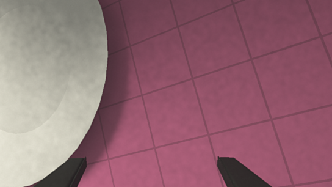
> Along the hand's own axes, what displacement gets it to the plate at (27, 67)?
Estimate: 0.120 m to the left, 0.031 m up and 0.122 m forward.
